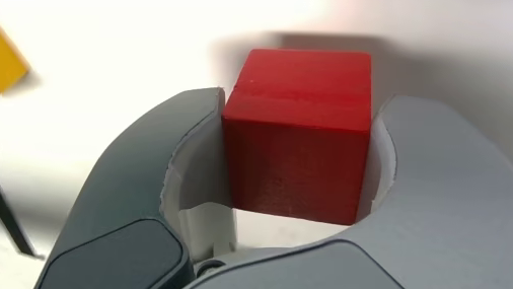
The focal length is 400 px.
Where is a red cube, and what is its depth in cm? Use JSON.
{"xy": [301, 133], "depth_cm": 10.5}
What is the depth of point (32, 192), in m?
0.287
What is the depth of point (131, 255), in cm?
6.9
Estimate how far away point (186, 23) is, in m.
0.165
